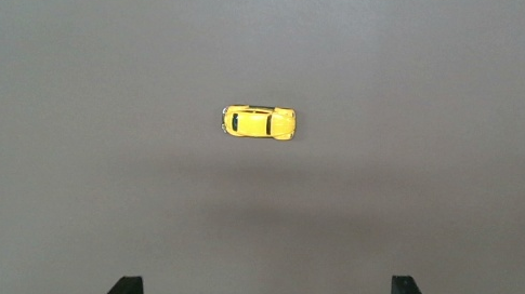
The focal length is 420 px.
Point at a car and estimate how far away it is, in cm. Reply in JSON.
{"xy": [243, 119], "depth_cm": 61.0}
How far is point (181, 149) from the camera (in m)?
0.65
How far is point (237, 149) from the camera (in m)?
0.65
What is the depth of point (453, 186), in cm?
65.2
